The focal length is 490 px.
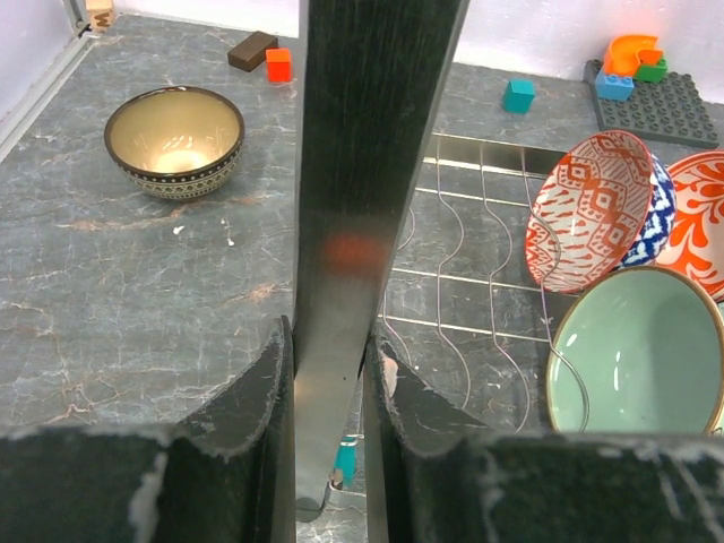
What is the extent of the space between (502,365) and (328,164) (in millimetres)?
322

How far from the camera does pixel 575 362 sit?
0.324 metres

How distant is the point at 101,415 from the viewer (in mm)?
318

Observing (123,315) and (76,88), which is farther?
(76,88)

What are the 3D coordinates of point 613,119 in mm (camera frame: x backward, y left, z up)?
(-549, -277, 168)

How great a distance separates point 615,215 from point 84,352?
38.2cm

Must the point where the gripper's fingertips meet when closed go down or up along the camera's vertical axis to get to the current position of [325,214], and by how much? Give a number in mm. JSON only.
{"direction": "up", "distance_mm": 30}

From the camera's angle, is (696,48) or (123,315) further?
(696,48)

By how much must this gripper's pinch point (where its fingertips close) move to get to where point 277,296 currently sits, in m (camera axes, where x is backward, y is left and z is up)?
(-0.236, 0.059, -0.001)

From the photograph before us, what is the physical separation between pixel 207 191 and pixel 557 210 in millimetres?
280

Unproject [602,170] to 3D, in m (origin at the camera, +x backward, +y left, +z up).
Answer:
(-0.348, -0.168, 0.071)

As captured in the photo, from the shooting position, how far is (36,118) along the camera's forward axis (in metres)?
0.475

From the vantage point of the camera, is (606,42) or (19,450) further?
(606,42)

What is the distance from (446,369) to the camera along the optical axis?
1.199 feet

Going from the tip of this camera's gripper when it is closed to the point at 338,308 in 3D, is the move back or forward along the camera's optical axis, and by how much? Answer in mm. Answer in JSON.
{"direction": "back", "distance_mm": 39}

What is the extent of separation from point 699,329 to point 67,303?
1.351 feet

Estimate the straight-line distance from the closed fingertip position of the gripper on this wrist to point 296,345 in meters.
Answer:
0.028

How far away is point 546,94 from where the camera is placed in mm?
580

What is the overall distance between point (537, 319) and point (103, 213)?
37.8 cm

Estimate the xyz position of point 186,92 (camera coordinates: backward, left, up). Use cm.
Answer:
(-42.7, 15.7, 15.9)

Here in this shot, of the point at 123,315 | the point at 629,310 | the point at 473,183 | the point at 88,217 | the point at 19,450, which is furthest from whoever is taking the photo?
the point at 473,183

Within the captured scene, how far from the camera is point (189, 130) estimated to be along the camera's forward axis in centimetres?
43.1

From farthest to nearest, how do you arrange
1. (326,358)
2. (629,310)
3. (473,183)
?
(473,183)
(629,310)
(326,358)

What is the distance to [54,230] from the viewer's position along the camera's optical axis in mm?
399

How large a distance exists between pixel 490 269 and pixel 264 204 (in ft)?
0.680

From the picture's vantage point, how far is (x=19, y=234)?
394mm

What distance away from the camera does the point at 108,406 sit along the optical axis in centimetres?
32.2
